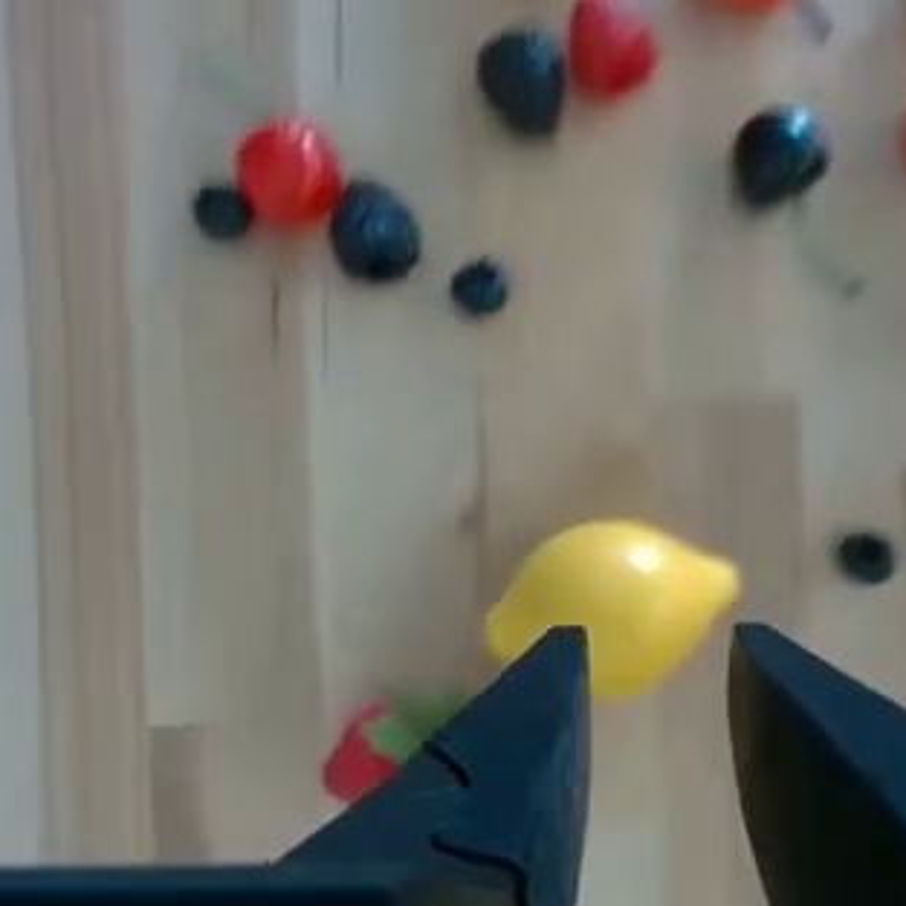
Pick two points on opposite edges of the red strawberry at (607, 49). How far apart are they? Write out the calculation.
Actual size ≈ 2.3 cm
Edges: (568, 49), (655, 49)
Size in pixels = 655 − 568 = 87 px
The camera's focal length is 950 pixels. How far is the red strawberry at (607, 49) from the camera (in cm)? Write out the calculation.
Depth = focal length × actual size / size in pixels = 950 × 2.3 / 87 = 25.1 cm
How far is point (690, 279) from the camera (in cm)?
26.3
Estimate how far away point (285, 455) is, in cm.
24.8
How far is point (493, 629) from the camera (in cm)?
23.1
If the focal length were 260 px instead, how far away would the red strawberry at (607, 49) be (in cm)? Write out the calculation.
Depth = focal length × actual size / size in pixels = 260 × 2.3 / 87 = 6.9 cm
